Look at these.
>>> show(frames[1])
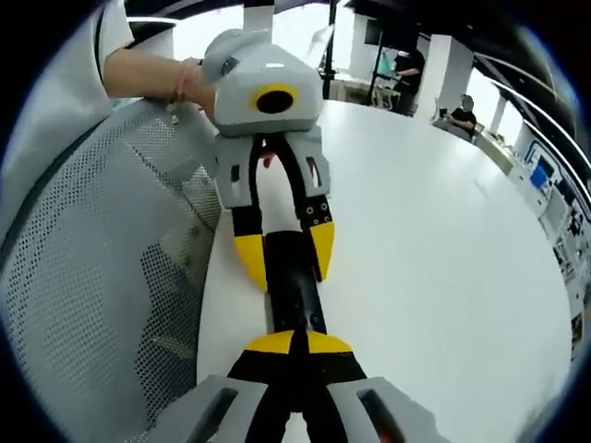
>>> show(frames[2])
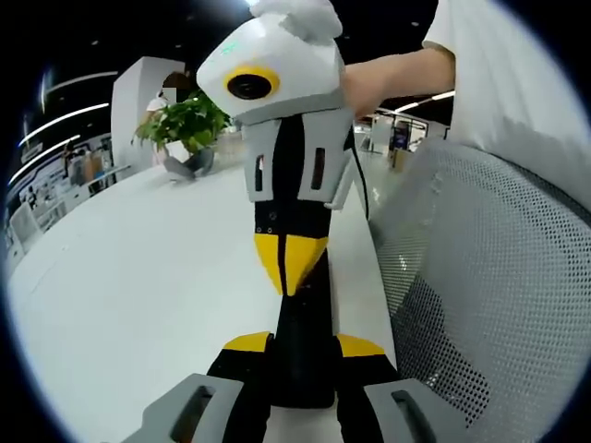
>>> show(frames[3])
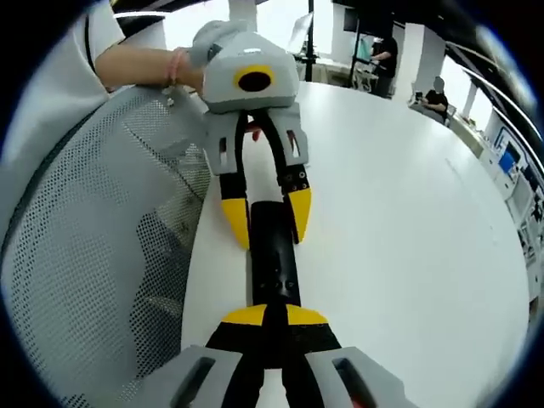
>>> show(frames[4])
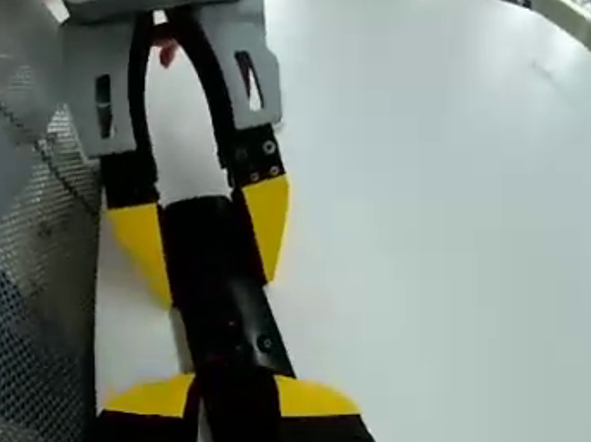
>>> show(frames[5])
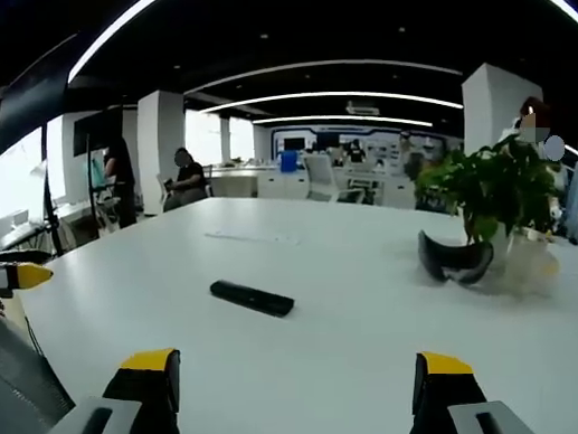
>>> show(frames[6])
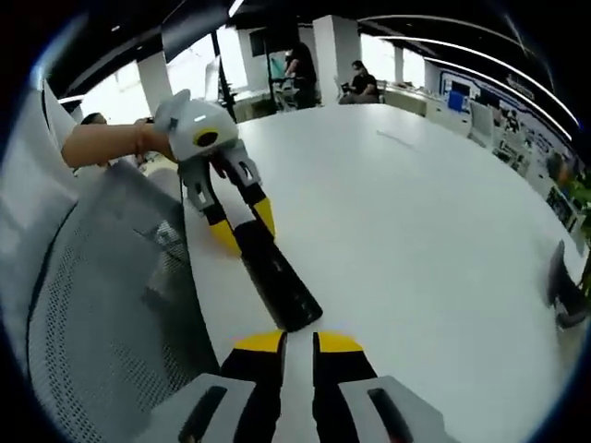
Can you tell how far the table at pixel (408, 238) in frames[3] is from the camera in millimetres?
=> 169 mm.
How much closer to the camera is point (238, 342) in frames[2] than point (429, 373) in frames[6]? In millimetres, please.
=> 27 mm.
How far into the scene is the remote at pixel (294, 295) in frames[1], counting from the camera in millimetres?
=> 138 mm.
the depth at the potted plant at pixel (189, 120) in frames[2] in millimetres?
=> 437 mm.
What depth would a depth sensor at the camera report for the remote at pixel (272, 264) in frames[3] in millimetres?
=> 144 mm.
